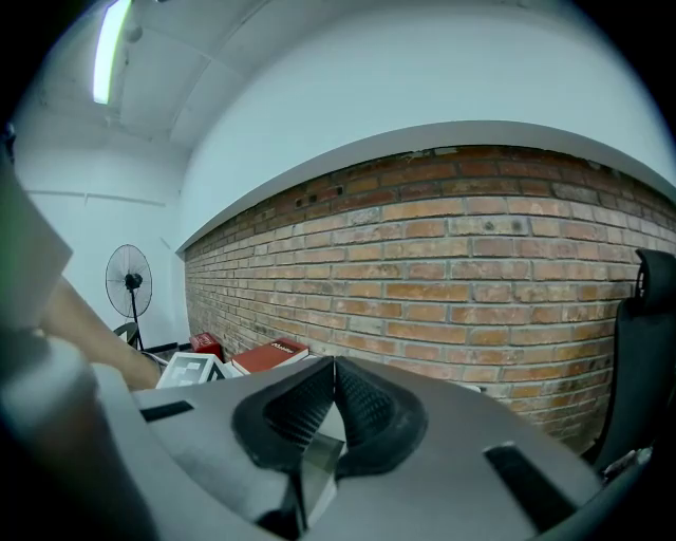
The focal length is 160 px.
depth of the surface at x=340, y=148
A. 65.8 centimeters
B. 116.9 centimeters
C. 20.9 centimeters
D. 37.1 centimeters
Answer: D
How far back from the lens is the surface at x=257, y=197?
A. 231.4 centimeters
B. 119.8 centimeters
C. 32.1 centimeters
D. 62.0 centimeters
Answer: D
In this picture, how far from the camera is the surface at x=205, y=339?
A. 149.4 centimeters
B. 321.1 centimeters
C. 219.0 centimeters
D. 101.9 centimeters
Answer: D
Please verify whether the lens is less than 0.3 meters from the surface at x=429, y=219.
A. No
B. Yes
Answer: A
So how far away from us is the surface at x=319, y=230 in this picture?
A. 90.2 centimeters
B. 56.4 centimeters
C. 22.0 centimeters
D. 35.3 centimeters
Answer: B
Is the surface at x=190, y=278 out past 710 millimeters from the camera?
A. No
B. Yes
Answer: B
